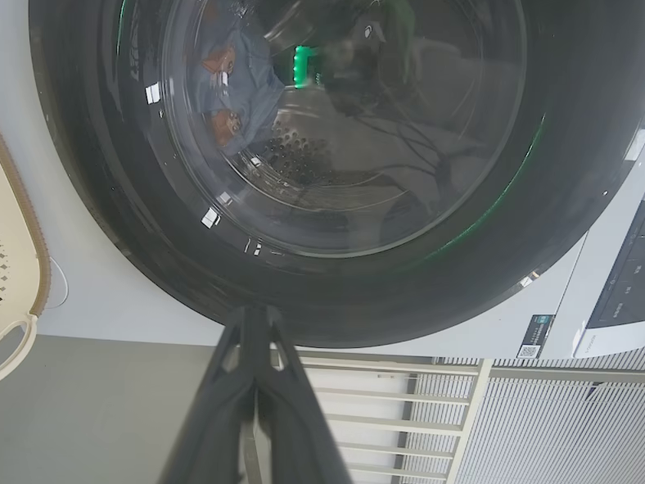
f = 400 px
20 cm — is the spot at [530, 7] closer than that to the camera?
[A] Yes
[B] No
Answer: [B]
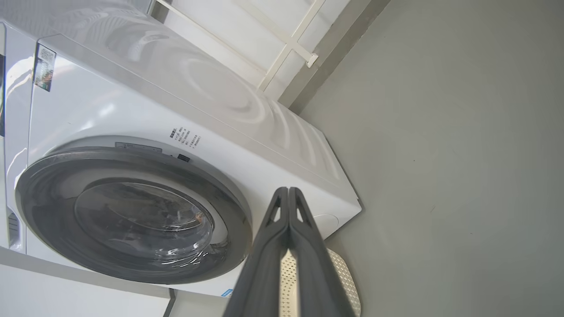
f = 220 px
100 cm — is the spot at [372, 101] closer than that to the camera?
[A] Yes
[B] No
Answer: [A]
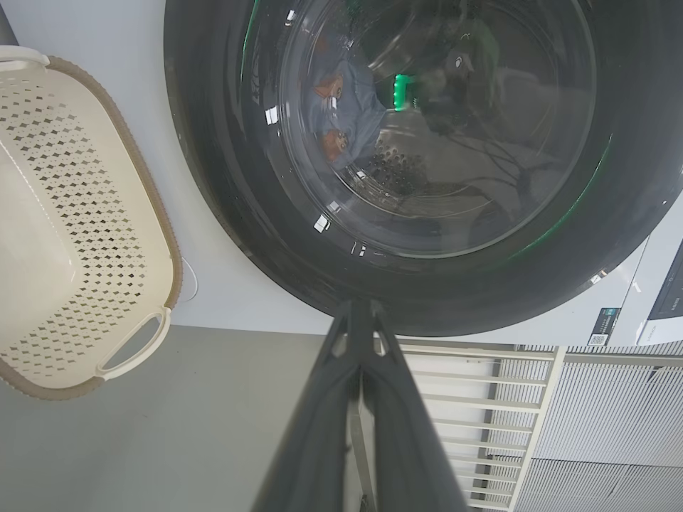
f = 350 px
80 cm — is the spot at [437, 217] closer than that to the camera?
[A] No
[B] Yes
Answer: [B]
